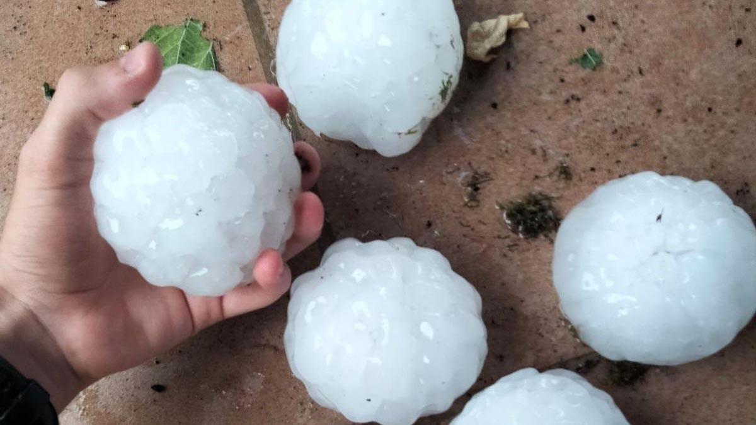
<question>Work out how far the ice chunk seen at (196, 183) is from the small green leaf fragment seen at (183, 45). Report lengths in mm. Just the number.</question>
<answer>129</answer>
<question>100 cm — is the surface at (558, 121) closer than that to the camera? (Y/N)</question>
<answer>Y.</answer>
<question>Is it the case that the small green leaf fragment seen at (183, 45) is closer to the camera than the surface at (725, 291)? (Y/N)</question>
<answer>N.</answer>
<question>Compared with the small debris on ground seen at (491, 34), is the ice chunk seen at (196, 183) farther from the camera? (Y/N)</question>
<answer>N.</answer>
